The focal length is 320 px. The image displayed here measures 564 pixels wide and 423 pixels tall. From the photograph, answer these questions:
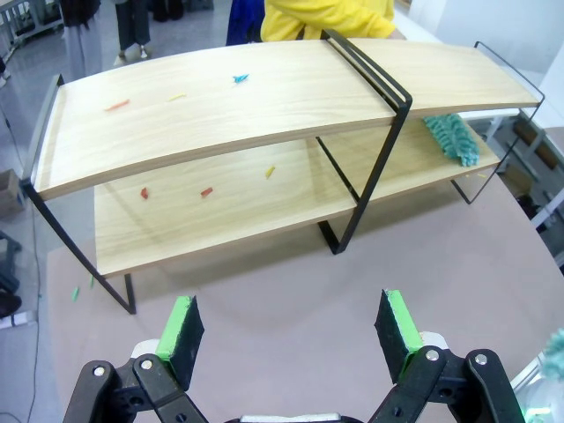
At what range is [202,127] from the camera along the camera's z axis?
306 millimetres

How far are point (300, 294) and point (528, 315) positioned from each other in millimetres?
541

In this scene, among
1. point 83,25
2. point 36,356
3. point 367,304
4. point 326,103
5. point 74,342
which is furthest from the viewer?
point 83,25

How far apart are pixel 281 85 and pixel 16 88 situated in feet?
9.759

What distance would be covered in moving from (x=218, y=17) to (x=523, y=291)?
327.3cm

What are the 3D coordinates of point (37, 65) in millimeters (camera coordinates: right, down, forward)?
(-2300, -1480, 2227)

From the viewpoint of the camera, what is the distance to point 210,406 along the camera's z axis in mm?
435

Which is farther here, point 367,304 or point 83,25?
point 83,25

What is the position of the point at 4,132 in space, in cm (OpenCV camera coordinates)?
(-195.2, -62.0, 165.6)

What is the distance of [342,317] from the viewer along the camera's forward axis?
54.3cm

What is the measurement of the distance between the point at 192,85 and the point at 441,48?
0.496 metres

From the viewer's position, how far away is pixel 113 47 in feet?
7.394

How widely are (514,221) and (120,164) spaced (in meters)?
0.897

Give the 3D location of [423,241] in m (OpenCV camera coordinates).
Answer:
(0.322, 0.051, 0.642)

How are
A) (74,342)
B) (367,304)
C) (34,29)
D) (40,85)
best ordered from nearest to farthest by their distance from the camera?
1. (74,342)
2. (367,304)
3. (40,85)
4. (34,29)

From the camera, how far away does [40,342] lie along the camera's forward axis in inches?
41.71

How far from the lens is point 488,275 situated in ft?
1.968

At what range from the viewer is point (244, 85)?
35.8cm

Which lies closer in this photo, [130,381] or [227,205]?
[130,381]

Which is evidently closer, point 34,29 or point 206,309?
point 206,309

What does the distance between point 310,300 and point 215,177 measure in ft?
0.888

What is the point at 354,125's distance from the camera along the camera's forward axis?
0.343 metres

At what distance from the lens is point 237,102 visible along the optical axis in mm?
337
